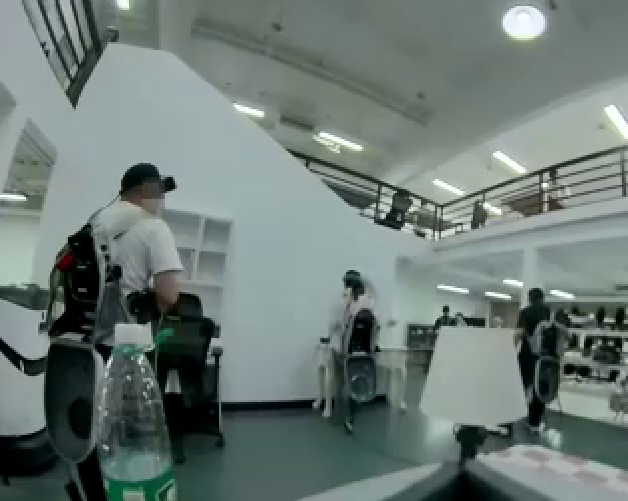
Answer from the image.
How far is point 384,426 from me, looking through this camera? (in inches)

95.8 in

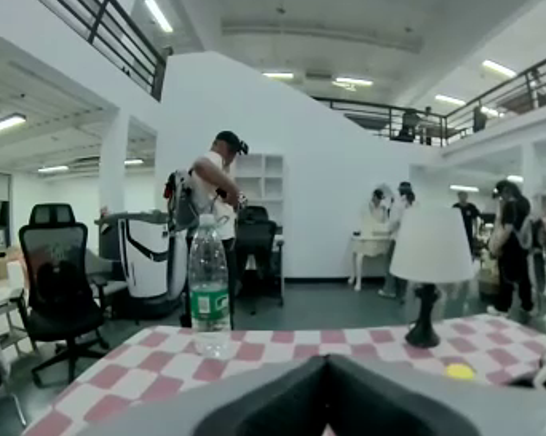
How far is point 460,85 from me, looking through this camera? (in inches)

199.5 in

